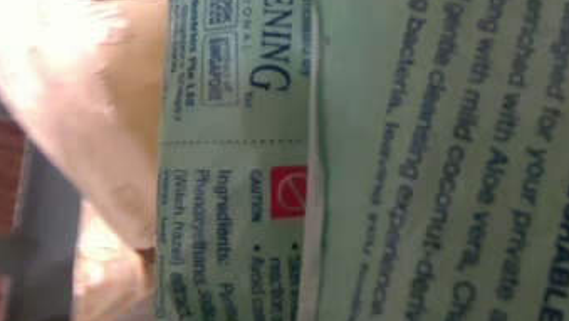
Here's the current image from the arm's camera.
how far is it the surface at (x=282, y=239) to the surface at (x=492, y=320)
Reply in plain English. They're about 0.025 m apart.
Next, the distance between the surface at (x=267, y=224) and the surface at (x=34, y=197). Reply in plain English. Just about 0.091 m.
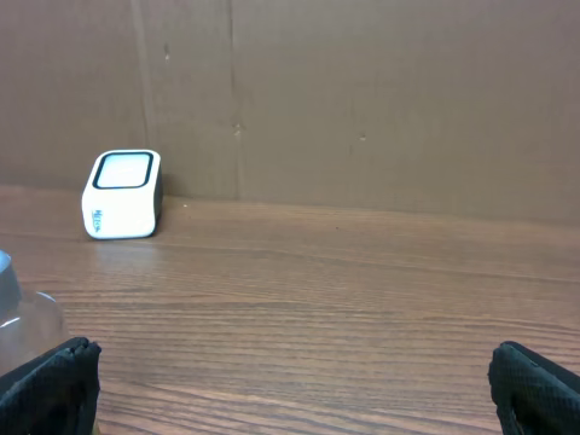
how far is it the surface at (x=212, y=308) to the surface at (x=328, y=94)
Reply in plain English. They're about 0.340 m apart.
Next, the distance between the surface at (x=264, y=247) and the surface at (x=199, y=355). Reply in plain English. Just about 0.194 m.
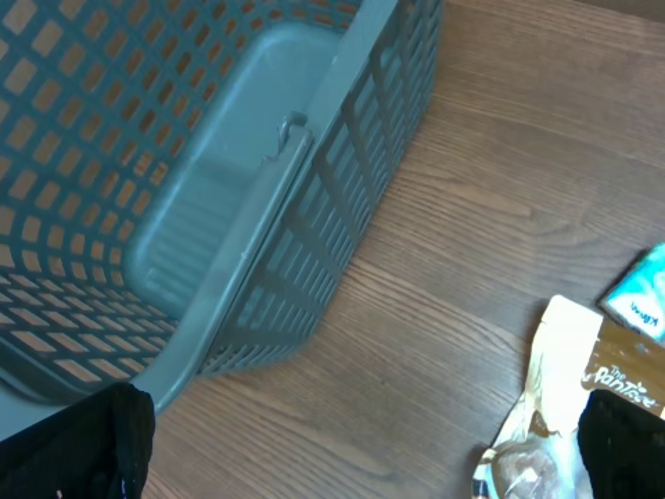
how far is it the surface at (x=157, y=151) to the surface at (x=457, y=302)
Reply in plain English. They're about 0.345 m apart.
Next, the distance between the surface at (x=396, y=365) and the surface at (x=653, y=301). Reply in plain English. Just about 0.229 m.
